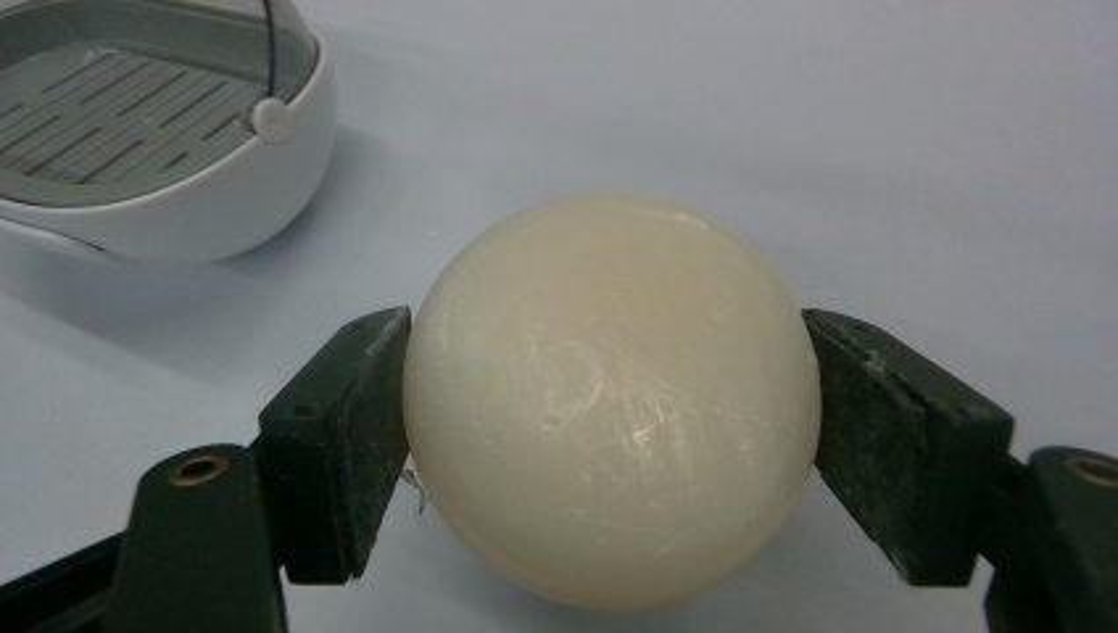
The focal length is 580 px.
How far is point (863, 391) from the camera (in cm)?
7.9
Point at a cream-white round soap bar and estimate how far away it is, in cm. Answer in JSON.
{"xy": [610, 375], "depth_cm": 7.8}
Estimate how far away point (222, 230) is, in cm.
14.7
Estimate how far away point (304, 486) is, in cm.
6.5
